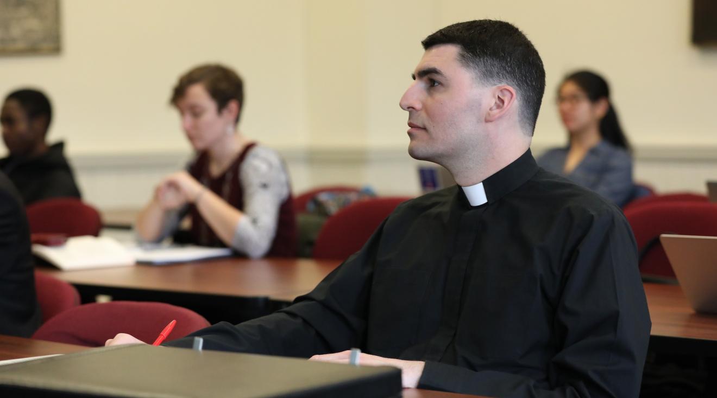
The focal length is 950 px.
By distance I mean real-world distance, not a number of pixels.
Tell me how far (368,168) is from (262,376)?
16.5ft

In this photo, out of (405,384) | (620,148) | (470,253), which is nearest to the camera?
(405,384)

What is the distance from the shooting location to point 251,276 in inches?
110

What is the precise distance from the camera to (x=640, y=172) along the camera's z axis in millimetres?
5434

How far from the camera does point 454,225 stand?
1.77m

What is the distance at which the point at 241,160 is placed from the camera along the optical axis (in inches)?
137

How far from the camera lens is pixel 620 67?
214 inches

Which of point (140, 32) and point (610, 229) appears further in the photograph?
point (140, 32)

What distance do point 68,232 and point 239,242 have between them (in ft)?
3.27

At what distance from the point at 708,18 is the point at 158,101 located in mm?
3189

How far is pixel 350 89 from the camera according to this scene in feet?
19.9

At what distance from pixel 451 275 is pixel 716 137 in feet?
12.6

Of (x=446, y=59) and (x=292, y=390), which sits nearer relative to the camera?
(x=292, y=390)

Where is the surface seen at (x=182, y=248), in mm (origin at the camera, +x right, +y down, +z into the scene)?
(-637, 178, 3428)

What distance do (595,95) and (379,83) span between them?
161 cm

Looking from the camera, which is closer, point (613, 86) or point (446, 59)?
point (446, 59)

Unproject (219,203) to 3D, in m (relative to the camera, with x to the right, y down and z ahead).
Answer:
(-0.49, 0.02, 3.35)

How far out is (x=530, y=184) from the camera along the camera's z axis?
1.74m

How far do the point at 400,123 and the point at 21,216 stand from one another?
3879mm

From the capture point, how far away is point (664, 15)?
525cm

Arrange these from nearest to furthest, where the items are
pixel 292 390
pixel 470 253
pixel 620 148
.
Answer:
pixel 292 390
pixel 470 253
pixel 620 148

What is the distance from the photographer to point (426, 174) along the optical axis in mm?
4016

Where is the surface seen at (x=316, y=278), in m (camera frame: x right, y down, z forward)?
(-0.12, 0.23, 2.72)
